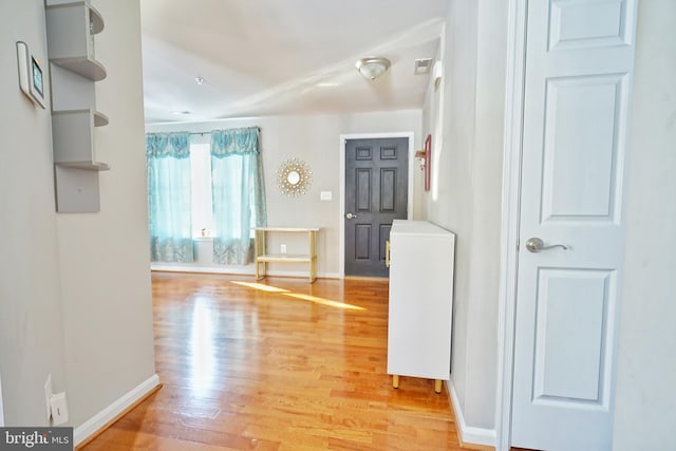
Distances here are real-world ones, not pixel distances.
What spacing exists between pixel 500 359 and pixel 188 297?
344 centimetres

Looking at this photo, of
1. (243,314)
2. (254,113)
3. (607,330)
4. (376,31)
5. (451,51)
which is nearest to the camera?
(607,330)

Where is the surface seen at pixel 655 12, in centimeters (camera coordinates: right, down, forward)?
(57, -39, 52)

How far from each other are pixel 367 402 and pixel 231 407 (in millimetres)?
748

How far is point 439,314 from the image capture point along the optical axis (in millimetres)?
1659

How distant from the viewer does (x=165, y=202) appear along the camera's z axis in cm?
477

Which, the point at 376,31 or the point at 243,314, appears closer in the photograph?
the point at 376,31

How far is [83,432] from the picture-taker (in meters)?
1.34

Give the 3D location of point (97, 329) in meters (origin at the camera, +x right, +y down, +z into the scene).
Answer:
(-1.17, 0.50, 1.41)

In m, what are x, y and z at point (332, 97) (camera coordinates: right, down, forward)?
(-0.07, -1.60, 3.64)

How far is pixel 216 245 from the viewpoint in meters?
4.69

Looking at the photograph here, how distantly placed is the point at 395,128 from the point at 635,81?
389cm

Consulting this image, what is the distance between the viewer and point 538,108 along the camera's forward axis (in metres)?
1.22

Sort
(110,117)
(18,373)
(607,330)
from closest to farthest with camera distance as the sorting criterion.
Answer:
1. (18,373)
2. (607,330)
3. (110,117)

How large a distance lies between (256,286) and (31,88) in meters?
3.38

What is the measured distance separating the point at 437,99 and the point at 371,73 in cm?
69

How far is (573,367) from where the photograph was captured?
1264mm

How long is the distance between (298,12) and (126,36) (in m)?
1.07

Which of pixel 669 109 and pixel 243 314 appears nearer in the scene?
pixel 669 109

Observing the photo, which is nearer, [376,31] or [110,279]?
[110,279]

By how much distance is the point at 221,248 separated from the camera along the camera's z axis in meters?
4.68

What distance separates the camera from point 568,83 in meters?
1.20

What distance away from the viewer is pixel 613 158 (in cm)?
118
